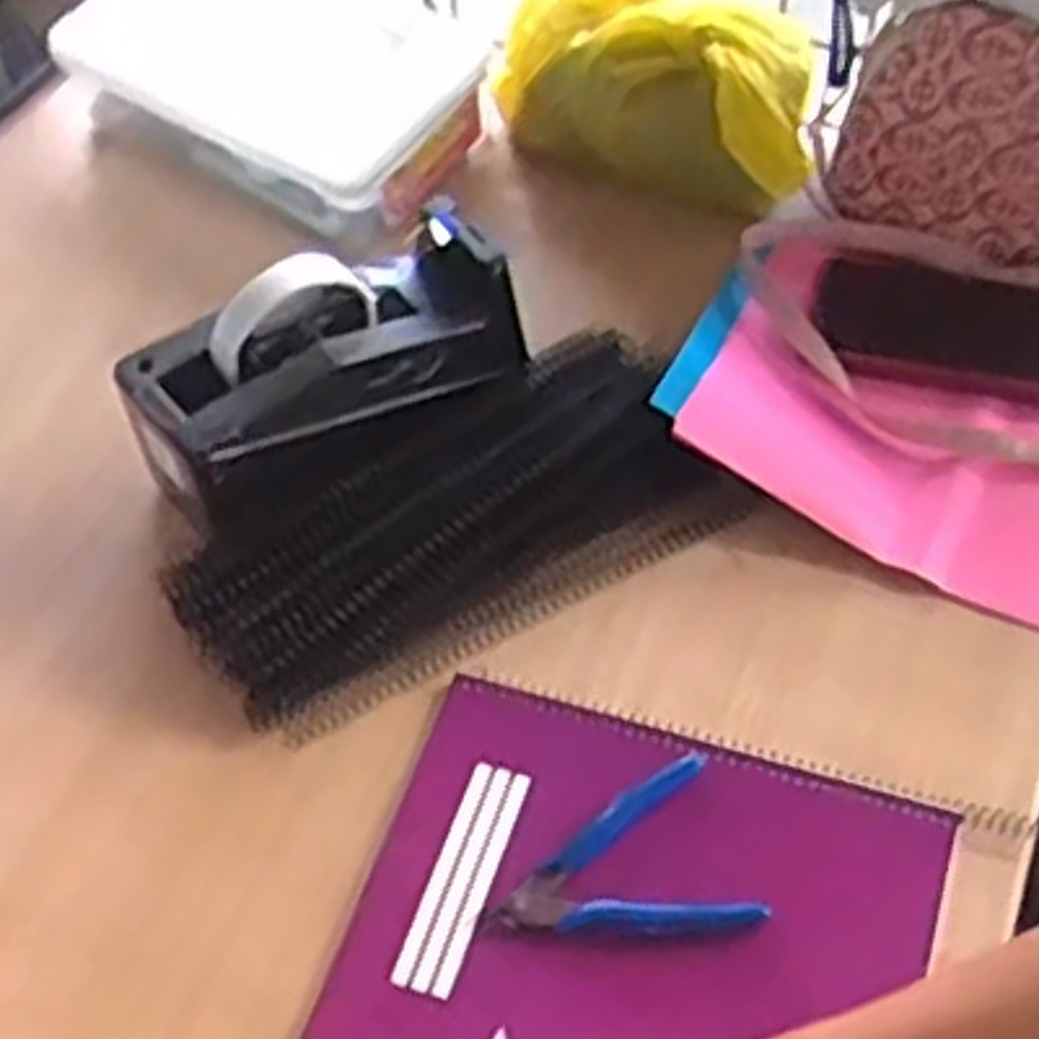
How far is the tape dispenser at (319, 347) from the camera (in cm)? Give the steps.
Edges: (139, 450), (507, 262)
True size ~ 20.5 cm
Size in pixels = sqrt((507 - 139)**2 + (450 - 262)**2) = 413 px
Focal length ~ 1450 px
Depth = focal length * true size / size in pixels = 1450 * 20.5 / 413 = 72.0 cm
